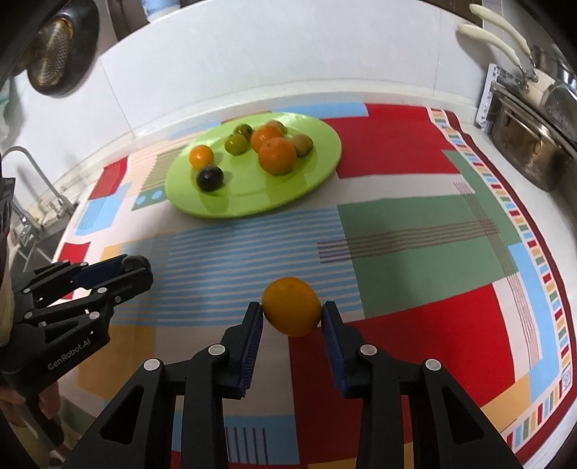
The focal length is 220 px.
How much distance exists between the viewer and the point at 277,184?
219 millimetres

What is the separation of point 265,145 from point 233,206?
0.248ft

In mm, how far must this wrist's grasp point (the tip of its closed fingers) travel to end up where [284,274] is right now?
46

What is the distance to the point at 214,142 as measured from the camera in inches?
11.14

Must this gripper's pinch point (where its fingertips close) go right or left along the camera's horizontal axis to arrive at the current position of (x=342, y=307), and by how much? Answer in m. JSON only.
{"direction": "right", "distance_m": 0.035}

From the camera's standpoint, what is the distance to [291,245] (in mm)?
186

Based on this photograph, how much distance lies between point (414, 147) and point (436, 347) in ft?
0.839

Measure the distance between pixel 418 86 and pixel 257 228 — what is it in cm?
39.4

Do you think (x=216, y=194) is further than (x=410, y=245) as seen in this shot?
Yes

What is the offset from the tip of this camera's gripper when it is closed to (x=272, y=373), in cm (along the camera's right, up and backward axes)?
(-1.4, -4.8, -0.2)

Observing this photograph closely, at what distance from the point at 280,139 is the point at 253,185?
0.058m

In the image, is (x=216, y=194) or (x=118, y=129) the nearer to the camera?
(x=216, y=194)

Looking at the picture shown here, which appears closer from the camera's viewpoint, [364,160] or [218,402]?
[218,402]

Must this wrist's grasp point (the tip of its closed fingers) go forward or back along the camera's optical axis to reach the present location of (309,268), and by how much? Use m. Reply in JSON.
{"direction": "forward", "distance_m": 0.043}

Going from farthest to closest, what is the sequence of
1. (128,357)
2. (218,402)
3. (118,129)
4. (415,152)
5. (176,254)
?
(118,129), (415,152), (176,254), (128,357), (218,402)

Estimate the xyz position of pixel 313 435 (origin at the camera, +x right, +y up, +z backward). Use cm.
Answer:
(1.4, -12.0, -10.4)

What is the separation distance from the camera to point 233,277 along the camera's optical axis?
17.5cm

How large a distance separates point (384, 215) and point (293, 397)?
17.0 cm

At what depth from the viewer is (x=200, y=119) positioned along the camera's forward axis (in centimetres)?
31.0

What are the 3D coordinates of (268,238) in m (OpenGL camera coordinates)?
(-0.020, 0.008, -0.193)

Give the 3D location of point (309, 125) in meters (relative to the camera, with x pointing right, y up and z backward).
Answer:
(0.023, 0.166, -0.268)

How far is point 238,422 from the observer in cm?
11.2

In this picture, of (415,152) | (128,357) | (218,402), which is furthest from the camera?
(415,152)

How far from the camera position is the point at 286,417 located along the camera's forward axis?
0.113 m

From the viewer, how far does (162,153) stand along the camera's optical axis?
315mm

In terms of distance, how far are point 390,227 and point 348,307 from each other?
0.084 m

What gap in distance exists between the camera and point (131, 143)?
0.312 meters
